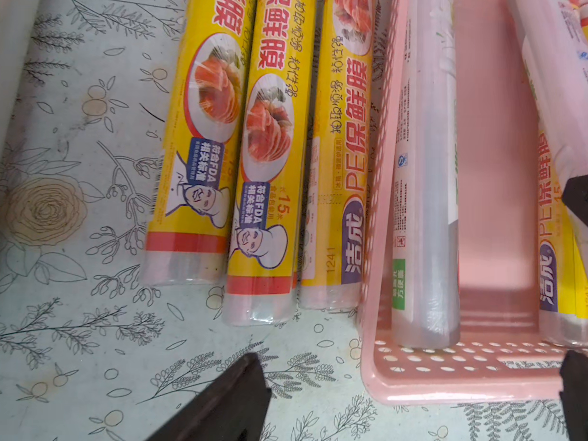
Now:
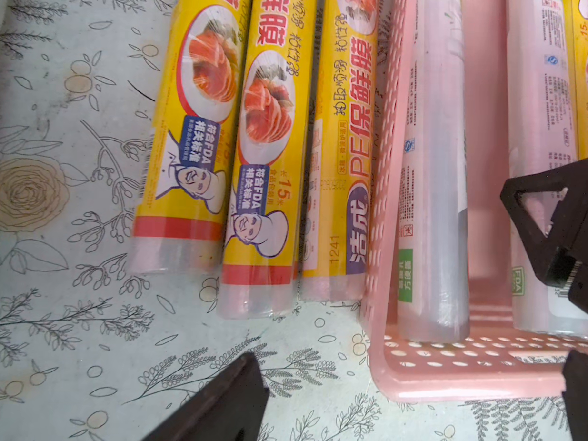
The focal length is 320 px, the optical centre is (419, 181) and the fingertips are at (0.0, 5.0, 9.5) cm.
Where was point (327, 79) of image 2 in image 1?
[324, 98]
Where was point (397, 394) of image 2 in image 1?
[386, 397]
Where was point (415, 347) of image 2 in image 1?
[407, 352]
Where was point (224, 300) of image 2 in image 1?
[228, 308]
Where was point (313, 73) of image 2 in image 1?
[311, 92]
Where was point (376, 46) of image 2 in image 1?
[371, 65]
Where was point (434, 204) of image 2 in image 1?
[426, 216]
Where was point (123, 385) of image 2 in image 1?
[137, 387]
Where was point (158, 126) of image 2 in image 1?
[167, 148]
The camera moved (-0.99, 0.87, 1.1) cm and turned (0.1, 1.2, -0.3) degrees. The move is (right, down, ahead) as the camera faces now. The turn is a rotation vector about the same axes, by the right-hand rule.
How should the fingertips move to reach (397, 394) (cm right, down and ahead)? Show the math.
Match in image 1: (386, 397)
Lens distortion: small
Without the rotation = (386, 397) rotated by (-0.1, -1.2, 0.3) degrees = (378, 398)
Parallax in x = 378 - 397 = -19 px
Pixels from centre = 378 - 419 = -41 px
Depth = (focal length * move right - pixels from centre * move ahead) / parallax = (320 * (-0.99) - (-41) * 1.1) / (-19) = (-316.8 - (-45.1)) / (-19) = -271.7 / (-19) = 14.3 cm
Right of the camera ~ -0.9 cm
Down from the camera ~ 8.9 cm
Offset = (right, down, depth) - fingertips = (-0.9, 8.9, 14.3) - (0.0, 5.0, 9.5) = (-0.9, 3.9, 4.8) cm
Between the fingers? no
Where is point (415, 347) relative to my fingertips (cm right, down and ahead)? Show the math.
Match in image 1: (407, 352)
Lens distortion: small
Without the rotation = (407, 352) rotated by (-0.1, -1.2, 0.3) degrees = (399, 353)
Parallax in x = 399 - 415 = -16 px
Pixels from centre = 399 - 419 = -20 px
Depth = (focal length * move right - pixels from centre * move ahead) / parallax = (320 * (-0.99) - (-20) * 1.1) / (-16) = (-316.8 - (-22)) / (-16) = -294.8 / (-16) = 18.4 cm
Right of the camera ~ -0.2 cm
Down from the camera ~ 8.9 cm
Offset = (right, down, depth) - fingertips = (-0.2, 8.9, 18.4) - (0.0, 5.0, 9.5) = (-0.2, 3.9, 8.9) cm
Between the fingers? no
